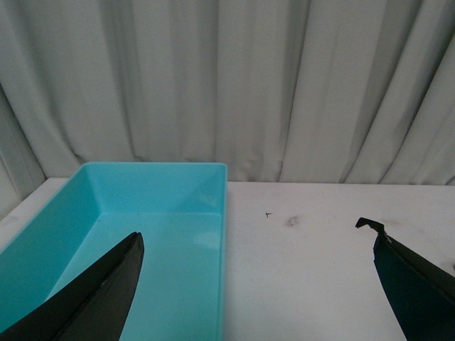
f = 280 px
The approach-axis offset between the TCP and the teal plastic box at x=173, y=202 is 33.3 centimeters.
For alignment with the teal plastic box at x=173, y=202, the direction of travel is left.
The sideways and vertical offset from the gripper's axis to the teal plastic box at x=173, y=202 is 10.4 centimeters left and 22.5 centimeters down.
